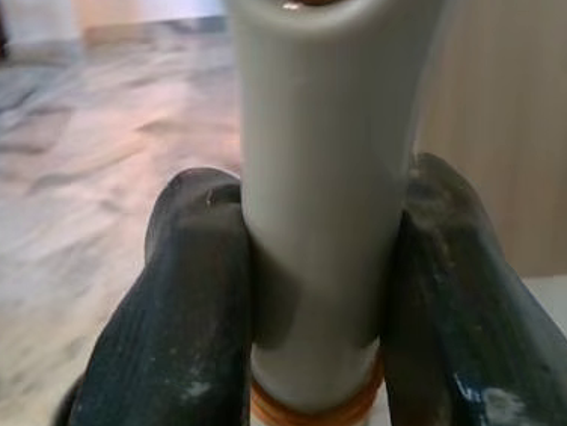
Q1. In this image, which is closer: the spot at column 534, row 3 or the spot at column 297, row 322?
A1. the spot at column 297, row 322

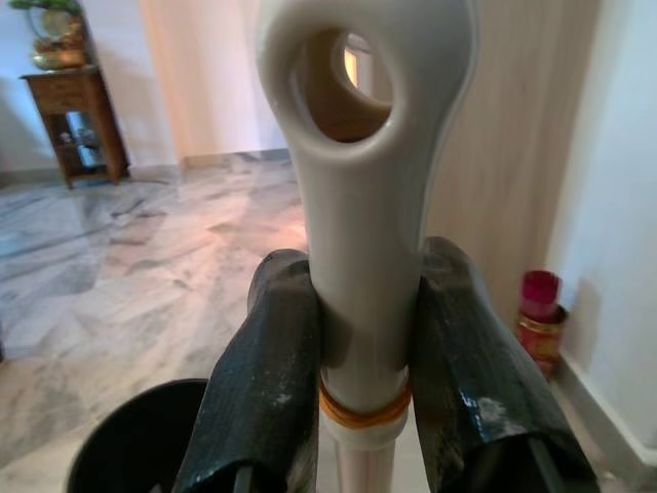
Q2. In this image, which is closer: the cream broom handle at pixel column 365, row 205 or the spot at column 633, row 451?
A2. the cream broom handle at pixel column 365, row 205

